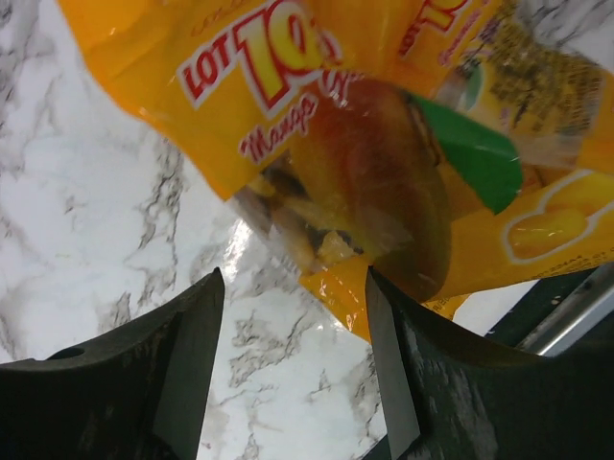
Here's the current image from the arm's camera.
estimated depth of the point at (200, 382) (centimeters): 11.8
d(the point at (332, 361), the point at (563, 302)) (centimeters): 14.4
camera proximity the point at (566, 314) vs the point at (409, 432): point at (409, 432)
Euclidean distance the point at (566, 314) to the point at (45, 335) (centimeters): 36.0
Distance (the point at (200, 382), the point at (389, 227)) (centimeters): 7.8
which farther the point at (332, 361) or the point at (45, 335): point at (45, 335)
far object the point at (563, 302) vs the point at (389, 227): point at (563, 302)
